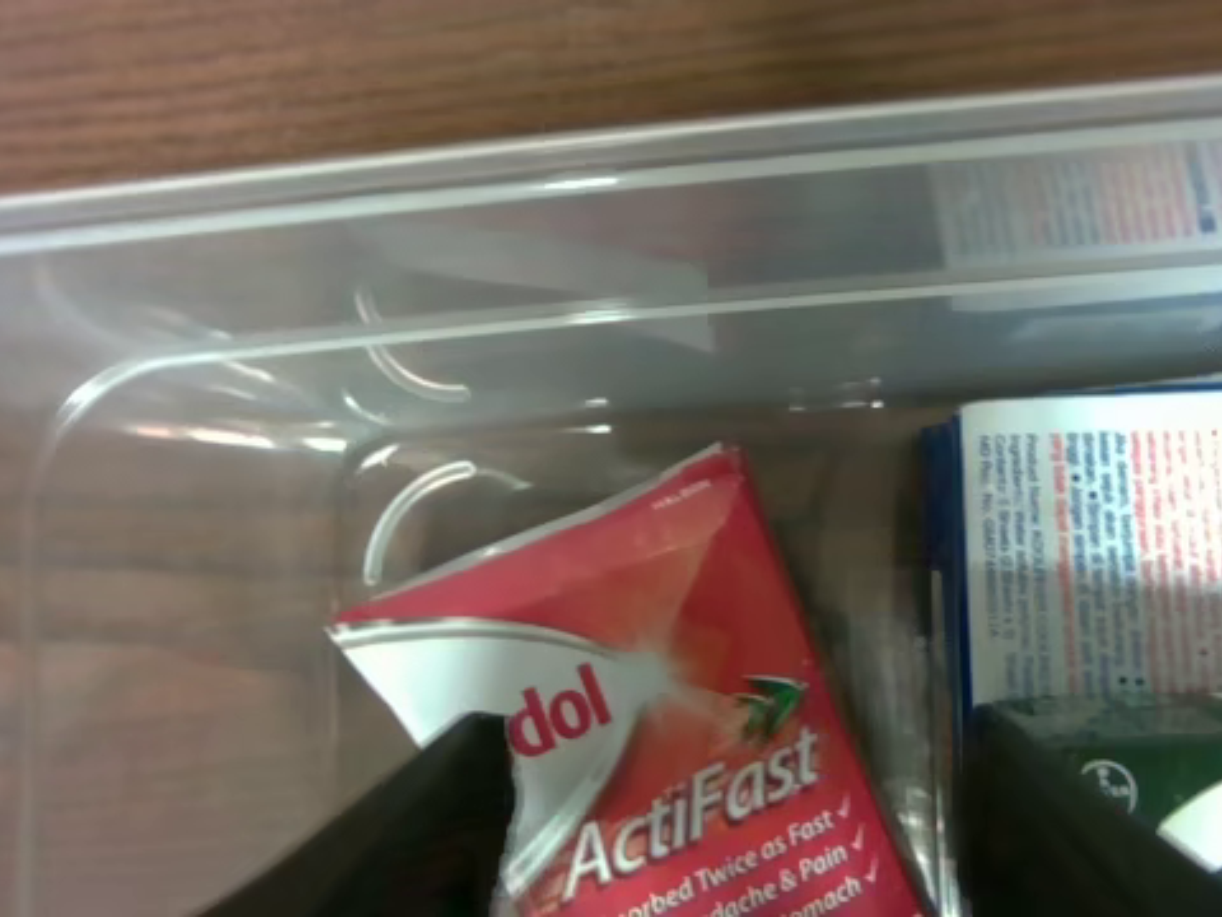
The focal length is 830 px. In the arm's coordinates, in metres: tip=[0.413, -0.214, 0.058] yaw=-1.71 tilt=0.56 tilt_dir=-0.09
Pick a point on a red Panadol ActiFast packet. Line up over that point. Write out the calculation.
Red Panadol ActiFast packet: pixel (609, 627)
Where the gripper would land: (711, 713)
Offset right in the picture ≈ -0.015 m
Offset up in the picture ≈ 0.011 m
Picture right, in the arm's axes = (cos(yaw), sin(yaw)) = (cos(-1.71), sin(-1.71)) = (-0.139, -0.990)
Picture up, in the arm's axes = (-sin(yaw), cos(yaw)) = (0.990, -0.139)
Move = offset right × picture right + offset up × picture up = -0.015 × (-0.139, -0.990) + 0.011 × (0.990, -0.139) = (0.013, 0.013) m
New position = tip + move = (0.413, -0.214) + (0.013, 0.013) = (0.426, -0.201) m
Distance to move = √(0.013² + 0.013²) = 0.018 m
Lined up to begin with (within 0.02 m)? 0.018 < 0.02, so yes
